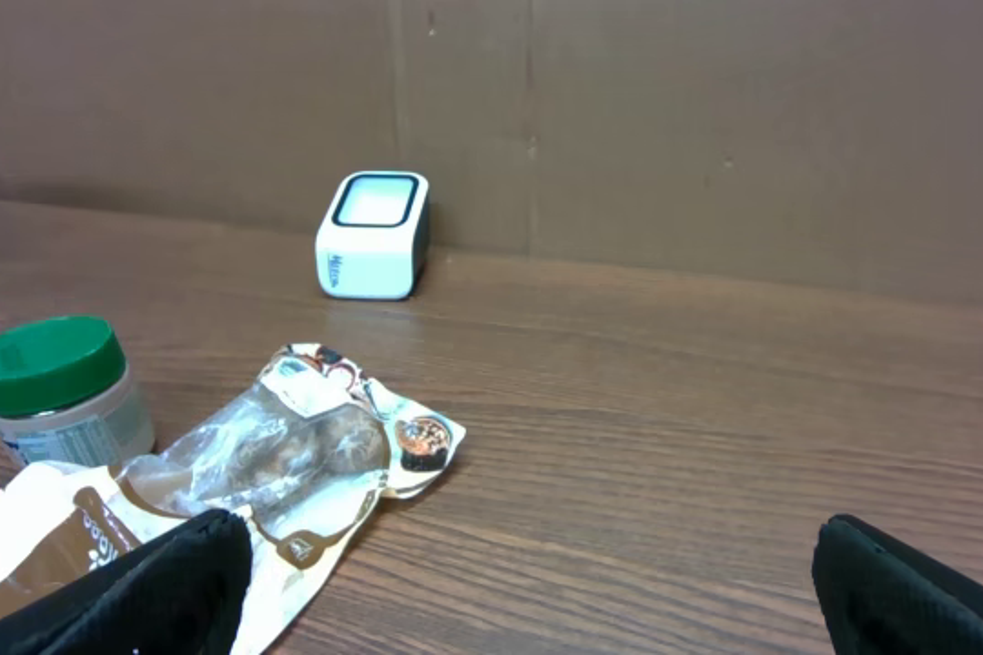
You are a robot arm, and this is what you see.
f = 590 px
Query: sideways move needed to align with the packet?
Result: My estimate is 12.1 centimetres left.
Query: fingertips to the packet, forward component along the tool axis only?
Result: 19.8 centimetres.
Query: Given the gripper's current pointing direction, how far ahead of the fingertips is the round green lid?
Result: I'd say 19.2 centimetres.
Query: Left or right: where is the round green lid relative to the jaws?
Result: My answer: left.
